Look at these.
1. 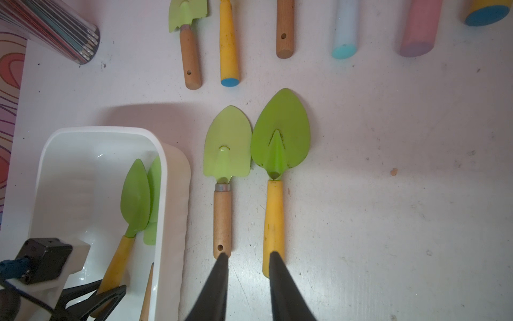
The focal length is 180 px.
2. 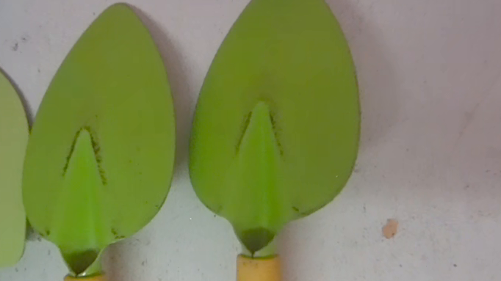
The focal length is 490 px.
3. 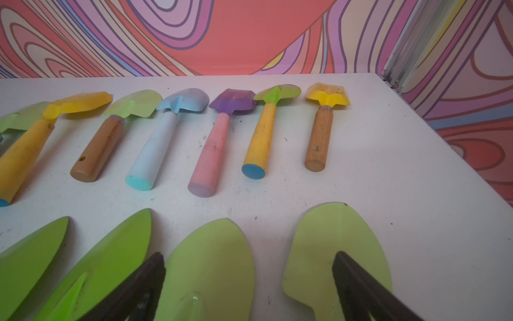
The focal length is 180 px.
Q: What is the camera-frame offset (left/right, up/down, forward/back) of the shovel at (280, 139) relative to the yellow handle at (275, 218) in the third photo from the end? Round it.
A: 0in to the right, 3in up and 0in forward
